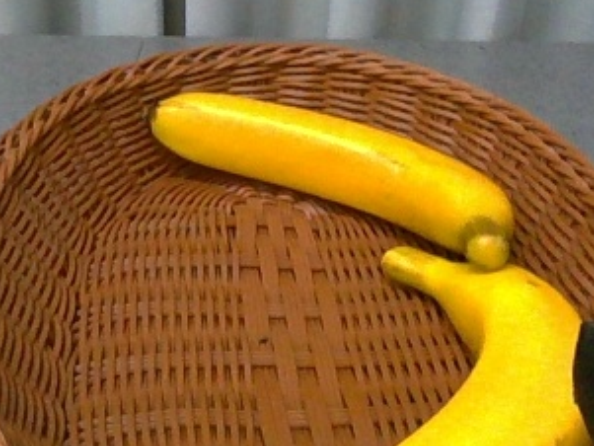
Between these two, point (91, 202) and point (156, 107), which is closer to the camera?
point (91, 202)

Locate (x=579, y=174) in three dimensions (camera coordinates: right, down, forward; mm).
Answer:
(115, -21, 347)

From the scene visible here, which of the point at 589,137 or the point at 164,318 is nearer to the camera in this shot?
the point at 164,318

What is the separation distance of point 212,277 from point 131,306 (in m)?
0.04

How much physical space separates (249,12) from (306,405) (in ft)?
1.40

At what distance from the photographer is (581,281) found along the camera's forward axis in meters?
0.32

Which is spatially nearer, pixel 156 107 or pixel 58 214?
pixel 58 214

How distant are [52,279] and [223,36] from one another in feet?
1.22

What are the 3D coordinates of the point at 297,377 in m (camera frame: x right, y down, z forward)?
(-0.001, 0.058, 0.304)

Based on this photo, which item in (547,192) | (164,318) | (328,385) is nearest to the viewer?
(328,385)

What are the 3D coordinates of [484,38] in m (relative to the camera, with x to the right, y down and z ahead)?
(0.150, -0.151, 0.661)

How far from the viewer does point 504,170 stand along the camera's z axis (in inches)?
14.94

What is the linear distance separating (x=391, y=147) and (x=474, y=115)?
4.8 cm

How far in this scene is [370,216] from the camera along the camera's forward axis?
396 millimetres

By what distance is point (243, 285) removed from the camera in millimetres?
346

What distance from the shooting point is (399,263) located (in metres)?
0.35

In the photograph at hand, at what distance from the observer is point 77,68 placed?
55.3 centimetres

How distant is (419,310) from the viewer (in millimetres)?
342

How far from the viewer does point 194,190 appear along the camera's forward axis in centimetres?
40.3

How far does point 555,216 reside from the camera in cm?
34.6

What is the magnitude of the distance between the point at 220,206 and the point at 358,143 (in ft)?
0.24

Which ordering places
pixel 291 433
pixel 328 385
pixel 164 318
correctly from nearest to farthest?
pixel 291 433 < pixel 328 385 < pixel 164 318

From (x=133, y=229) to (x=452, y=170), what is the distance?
0.15 metres
